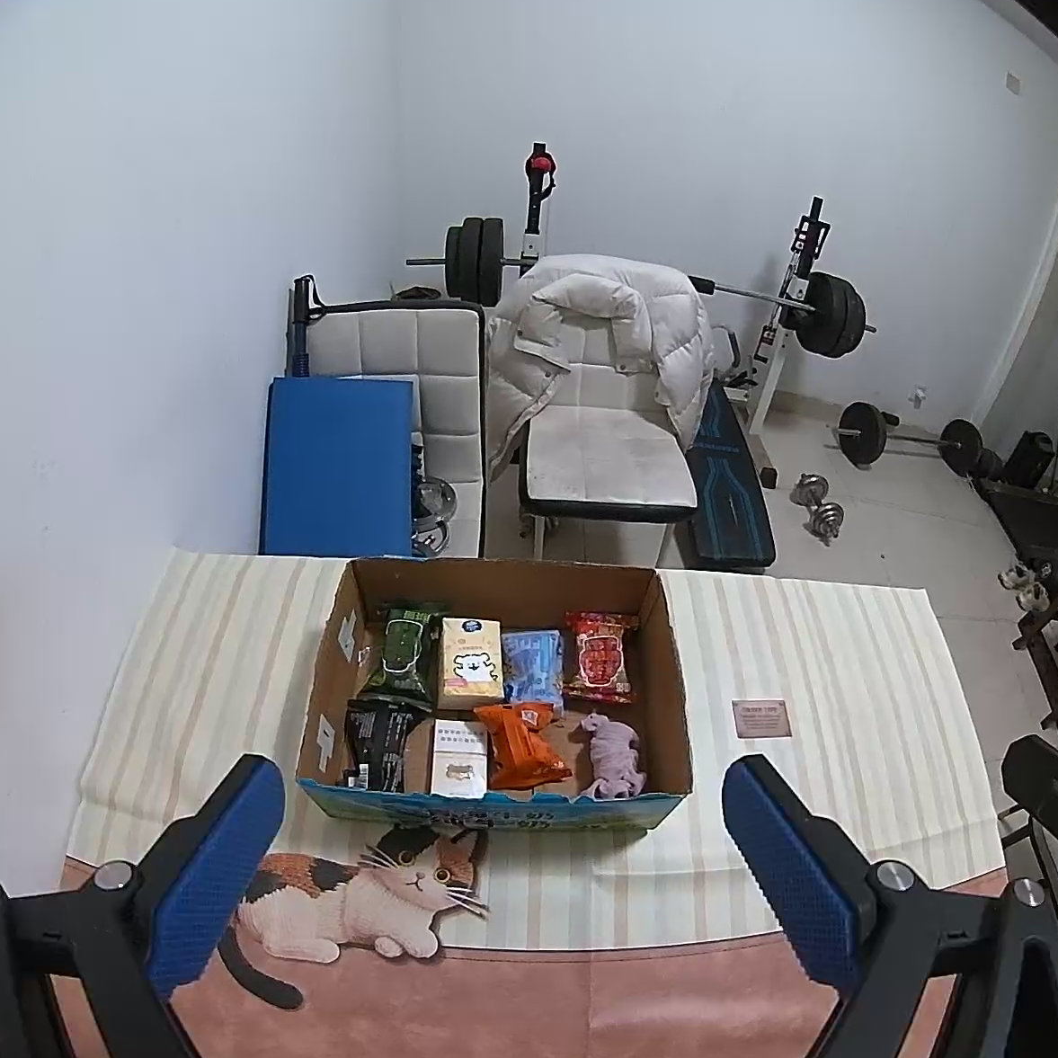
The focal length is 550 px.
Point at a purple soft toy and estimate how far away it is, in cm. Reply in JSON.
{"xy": [614, 752], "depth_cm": 50.1}
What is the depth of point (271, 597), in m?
0.668
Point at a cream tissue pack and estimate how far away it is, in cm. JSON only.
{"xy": [470, 676], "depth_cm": 55.1}
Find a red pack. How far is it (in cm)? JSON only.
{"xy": [600, 658], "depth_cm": 57.8}
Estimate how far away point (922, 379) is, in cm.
197.7
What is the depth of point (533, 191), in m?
1.418
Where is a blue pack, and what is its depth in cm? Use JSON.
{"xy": [533, 667], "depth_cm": 56.1}
